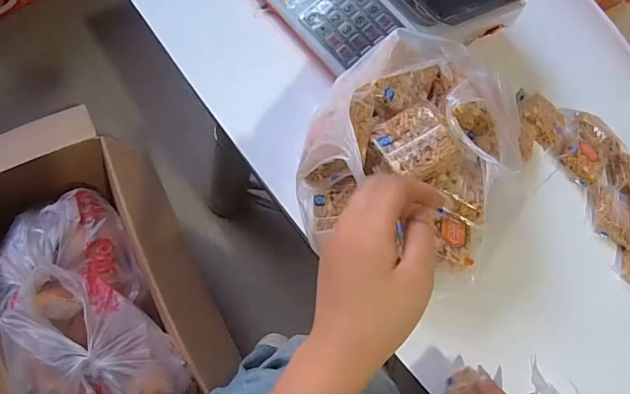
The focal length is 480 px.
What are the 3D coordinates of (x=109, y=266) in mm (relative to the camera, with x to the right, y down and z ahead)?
(-308, 91, 652)

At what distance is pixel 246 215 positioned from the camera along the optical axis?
89.7cm

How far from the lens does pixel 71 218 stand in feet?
2.08

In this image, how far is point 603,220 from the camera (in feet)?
1.90

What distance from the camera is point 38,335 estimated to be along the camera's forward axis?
1.585 feet

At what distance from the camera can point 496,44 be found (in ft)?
2.19

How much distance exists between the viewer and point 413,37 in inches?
18.42

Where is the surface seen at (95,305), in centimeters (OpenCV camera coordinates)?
(-29.0, 12.8, 56.0)

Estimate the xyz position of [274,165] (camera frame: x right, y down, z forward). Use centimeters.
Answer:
(-4.2, -3.3, 49.5)

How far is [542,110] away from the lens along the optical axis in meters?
0.61

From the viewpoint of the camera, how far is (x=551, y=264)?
0.54 meters

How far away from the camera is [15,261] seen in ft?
1.97
